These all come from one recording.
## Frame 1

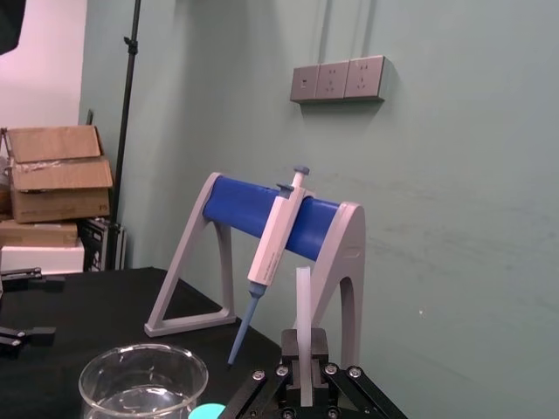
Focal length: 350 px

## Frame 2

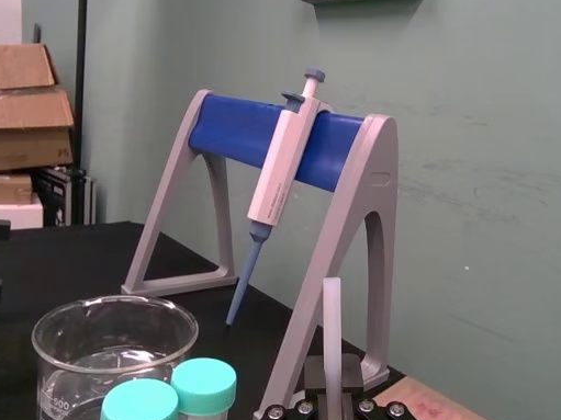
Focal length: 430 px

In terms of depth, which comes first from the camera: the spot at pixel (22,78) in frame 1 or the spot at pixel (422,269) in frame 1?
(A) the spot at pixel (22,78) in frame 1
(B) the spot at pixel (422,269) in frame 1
B
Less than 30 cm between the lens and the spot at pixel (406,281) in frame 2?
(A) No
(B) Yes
A
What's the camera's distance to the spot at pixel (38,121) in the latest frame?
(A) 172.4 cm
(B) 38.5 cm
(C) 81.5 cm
A
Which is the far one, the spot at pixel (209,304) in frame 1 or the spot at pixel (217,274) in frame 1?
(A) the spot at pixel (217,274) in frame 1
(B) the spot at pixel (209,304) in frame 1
A
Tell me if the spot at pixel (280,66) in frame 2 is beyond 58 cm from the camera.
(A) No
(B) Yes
B
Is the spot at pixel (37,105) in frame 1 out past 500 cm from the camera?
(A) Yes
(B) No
B
